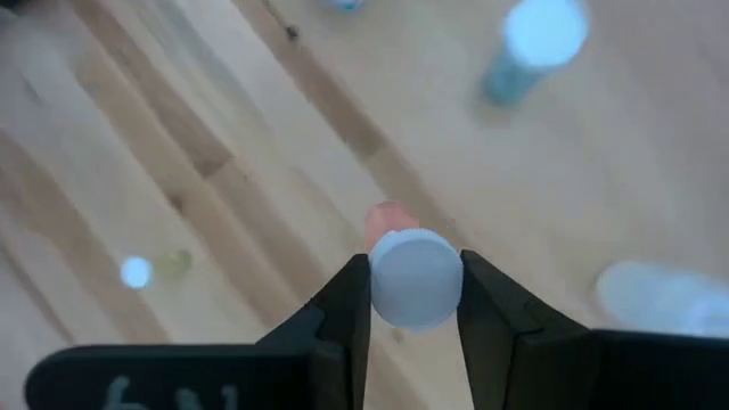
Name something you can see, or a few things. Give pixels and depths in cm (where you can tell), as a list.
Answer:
- small green-tinted bottle [530, 51]: 13.4 cm
- pink medicine bottle [393, 222]

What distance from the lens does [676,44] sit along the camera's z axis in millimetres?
312

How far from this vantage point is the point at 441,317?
3.87 inches

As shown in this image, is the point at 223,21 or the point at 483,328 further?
the point at 223,21

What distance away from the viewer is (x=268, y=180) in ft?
1.190

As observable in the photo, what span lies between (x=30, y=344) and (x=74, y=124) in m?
0.245

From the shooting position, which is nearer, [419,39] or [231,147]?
[419,39]

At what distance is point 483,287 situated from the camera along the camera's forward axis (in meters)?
0.081

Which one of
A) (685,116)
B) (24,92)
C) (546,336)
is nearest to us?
(546,336)

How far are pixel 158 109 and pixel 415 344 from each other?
34.6 cm

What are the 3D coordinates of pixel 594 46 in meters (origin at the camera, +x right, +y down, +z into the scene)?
(0.197, -0.140, 0.320)

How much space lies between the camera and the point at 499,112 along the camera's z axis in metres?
0.332

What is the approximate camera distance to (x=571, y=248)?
1.074ft

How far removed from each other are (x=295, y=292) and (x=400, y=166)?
0.158 m

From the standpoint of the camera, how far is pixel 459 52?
1.102 ft

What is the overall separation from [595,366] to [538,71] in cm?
13.8

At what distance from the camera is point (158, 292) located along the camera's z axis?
0.381 m

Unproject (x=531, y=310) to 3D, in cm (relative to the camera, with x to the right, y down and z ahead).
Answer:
(3.1, 2.0, 7.0)
